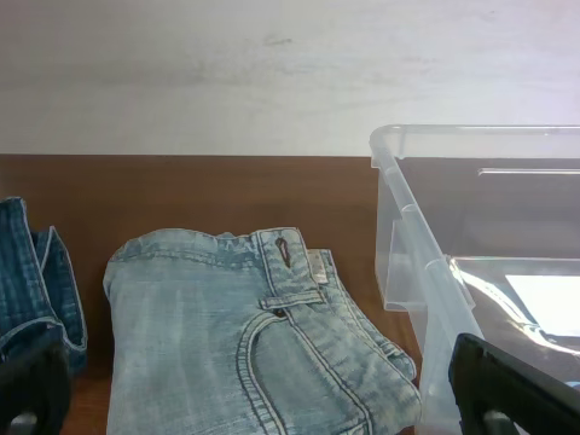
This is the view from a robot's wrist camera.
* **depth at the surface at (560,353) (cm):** 31
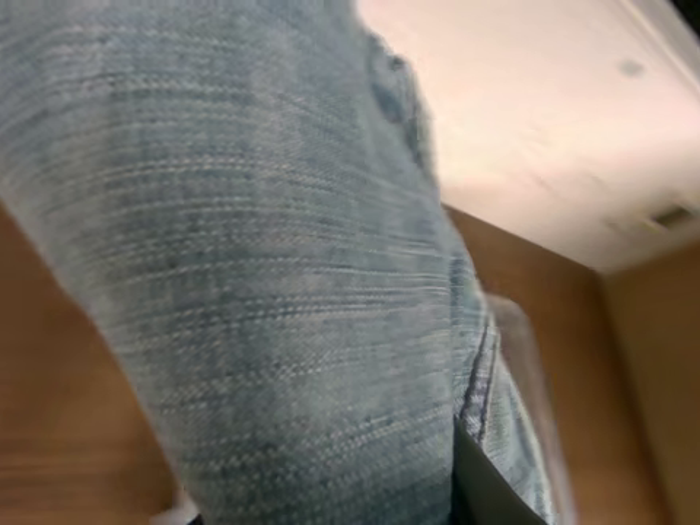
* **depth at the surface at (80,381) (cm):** 38
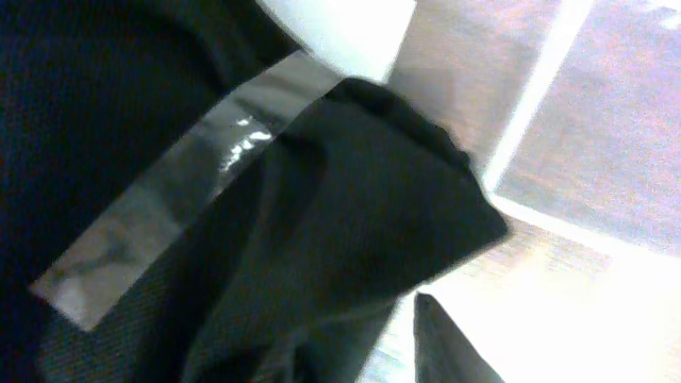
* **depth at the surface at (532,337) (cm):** 12
